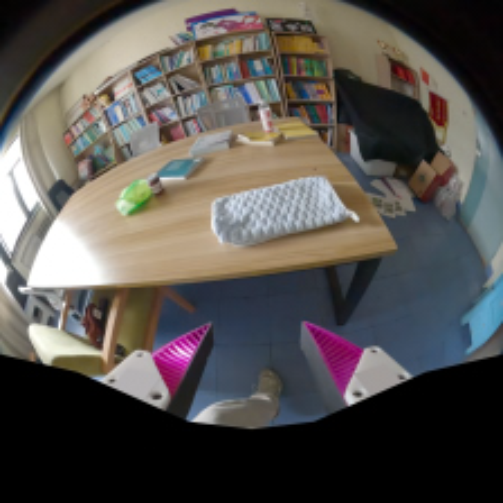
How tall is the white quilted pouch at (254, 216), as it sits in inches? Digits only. 2.0
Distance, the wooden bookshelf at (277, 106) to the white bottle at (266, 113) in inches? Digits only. 55.1
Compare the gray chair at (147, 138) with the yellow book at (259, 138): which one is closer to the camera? yellow book
